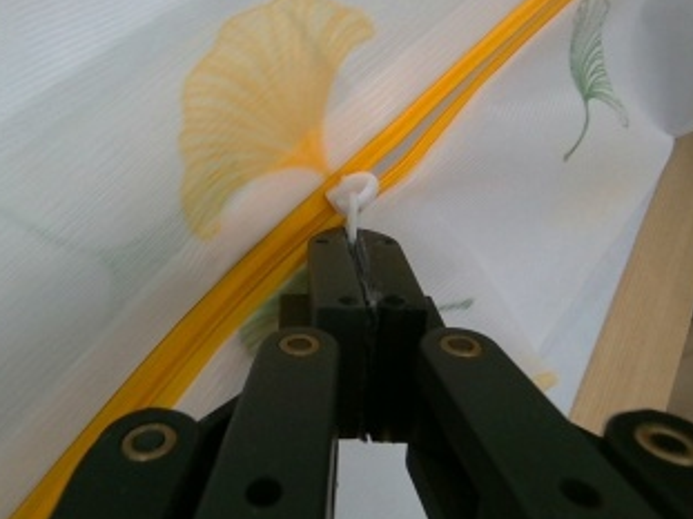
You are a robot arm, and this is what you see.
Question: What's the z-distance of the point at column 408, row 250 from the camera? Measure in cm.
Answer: around 14.7 cm

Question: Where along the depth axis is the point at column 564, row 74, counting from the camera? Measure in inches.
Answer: around 8.1 in

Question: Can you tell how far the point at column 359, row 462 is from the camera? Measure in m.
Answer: around 0.119 m

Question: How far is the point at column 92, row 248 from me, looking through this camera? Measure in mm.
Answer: around 106 mm

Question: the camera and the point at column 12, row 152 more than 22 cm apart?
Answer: no

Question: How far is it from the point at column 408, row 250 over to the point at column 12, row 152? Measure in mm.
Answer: around 105 mm

